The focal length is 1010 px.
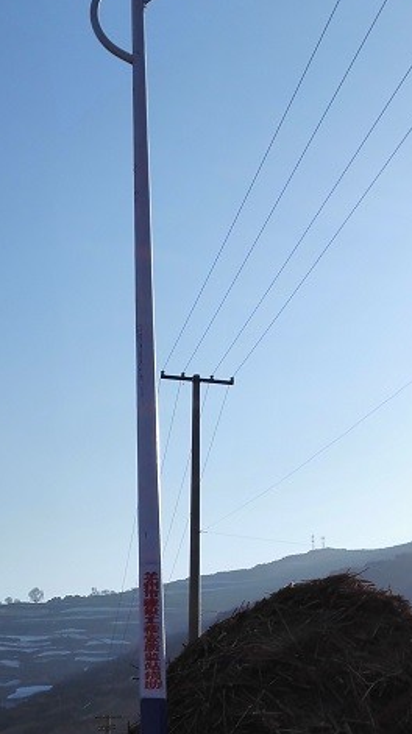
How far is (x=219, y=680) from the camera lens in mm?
7203

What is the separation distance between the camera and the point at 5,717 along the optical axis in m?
73.7

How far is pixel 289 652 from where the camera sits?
725 centimetres

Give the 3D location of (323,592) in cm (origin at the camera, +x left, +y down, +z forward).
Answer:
(-95, 182, 801)

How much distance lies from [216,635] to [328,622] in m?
1.04

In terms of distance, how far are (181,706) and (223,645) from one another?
0.70 m

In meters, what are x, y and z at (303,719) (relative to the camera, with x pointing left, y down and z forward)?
(-0.66, 2.39, 6.69)

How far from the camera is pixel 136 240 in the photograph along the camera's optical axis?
727cm

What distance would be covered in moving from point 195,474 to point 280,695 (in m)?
18.8

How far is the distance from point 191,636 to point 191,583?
260 cm

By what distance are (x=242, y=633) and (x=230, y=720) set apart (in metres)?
1.12

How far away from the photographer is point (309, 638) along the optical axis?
7.43m

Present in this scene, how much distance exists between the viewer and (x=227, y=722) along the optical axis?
681 centimetres

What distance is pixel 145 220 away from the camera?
7282 millimetres

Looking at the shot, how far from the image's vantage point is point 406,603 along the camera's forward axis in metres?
7.92

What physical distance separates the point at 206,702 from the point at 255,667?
429 millimetres

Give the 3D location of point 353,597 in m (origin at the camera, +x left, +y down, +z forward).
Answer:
(-1.16, 1.81, 7.82)

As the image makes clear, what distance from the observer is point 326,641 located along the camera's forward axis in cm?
738
